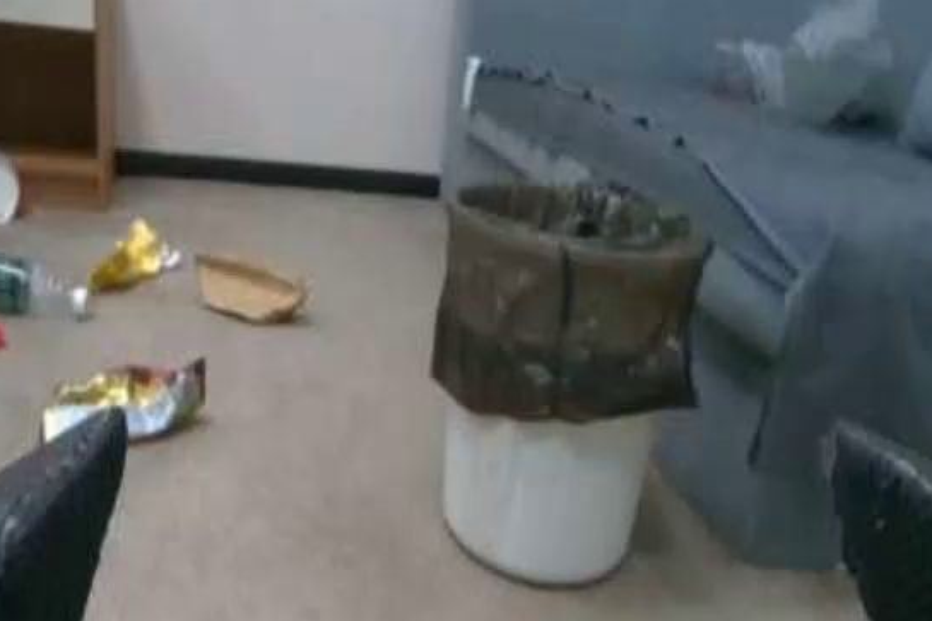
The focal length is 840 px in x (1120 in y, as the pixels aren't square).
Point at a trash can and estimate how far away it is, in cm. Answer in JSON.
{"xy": [572, 284], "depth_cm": 70.2}
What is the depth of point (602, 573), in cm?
81.4
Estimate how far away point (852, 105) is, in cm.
142.8
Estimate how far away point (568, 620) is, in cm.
76.6
